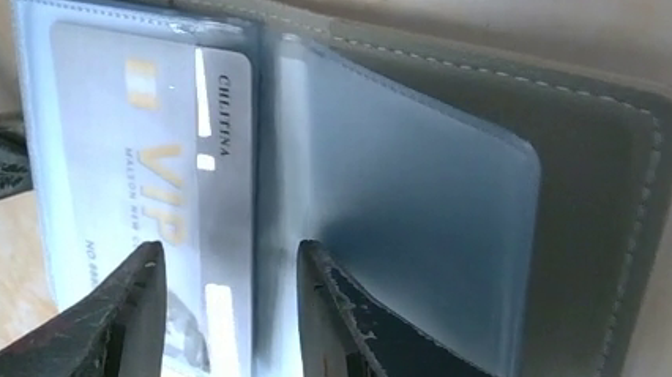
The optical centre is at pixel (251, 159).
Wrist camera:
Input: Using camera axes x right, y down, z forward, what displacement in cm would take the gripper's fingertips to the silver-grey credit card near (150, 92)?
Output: (-1.8, -3.5, 0.3)
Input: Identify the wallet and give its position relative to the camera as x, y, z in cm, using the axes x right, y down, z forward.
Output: (3.8, 0.1, 11.9)
